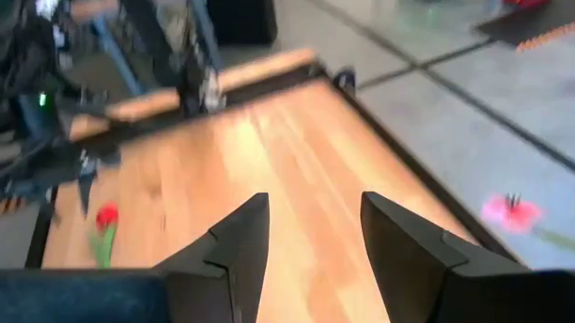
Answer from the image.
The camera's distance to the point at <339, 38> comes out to 2929mm.
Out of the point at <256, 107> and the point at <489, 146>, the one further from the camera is the point at <489, 146>.
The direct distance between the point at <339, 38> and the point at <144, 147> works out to 2593mm.
